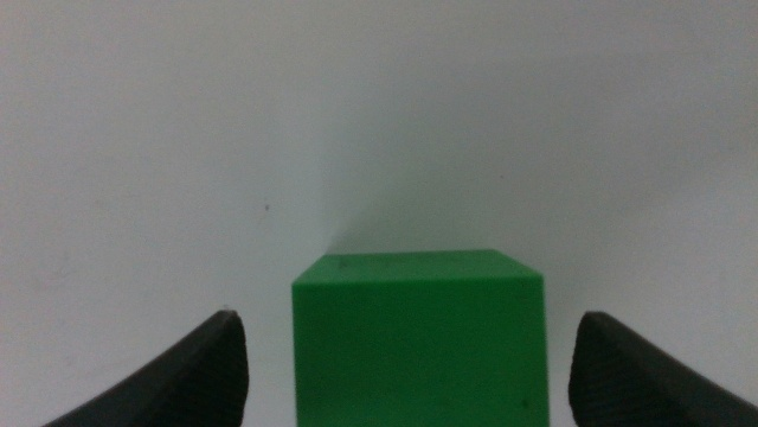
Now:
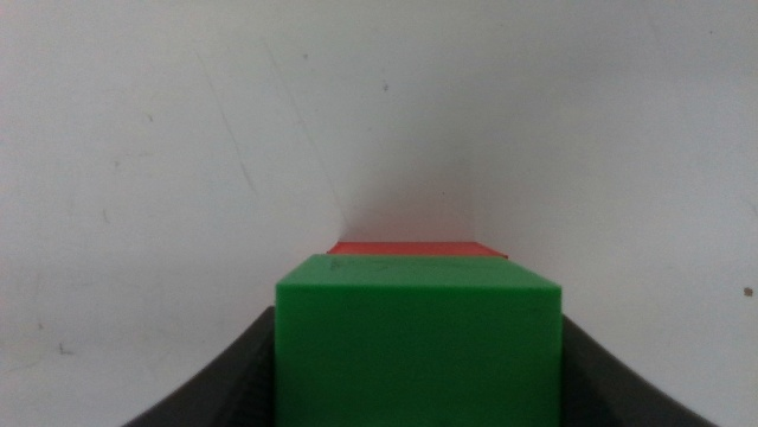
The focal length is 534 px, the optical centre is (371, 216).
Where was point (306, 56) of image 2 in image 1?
out of view
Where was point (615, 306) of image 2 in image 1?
out of view
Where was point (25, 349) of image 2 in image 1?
out of view
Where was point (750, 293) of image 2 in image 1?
out of view
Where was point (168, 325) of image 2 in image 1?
out of view
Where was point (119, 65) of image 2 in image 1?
out of view
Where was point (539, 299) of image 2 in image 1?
on the gripper
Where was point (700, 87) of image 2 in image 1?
out of view
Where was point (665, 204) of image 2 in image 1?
out of view
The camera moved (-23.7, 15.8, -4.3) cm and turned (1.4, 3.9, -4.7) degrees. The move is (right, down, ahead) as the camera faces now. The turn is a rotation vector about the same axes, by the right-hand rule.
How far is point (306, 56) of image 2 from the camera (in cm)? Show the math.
In image 1: out of view, so can't triangulate
Estimated depth ≈ 18.0 cm
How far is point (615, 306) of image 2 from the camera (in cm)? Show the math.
In image 1: out of view, so can't triangulate
Estimated depth ≈ 18.5 cm
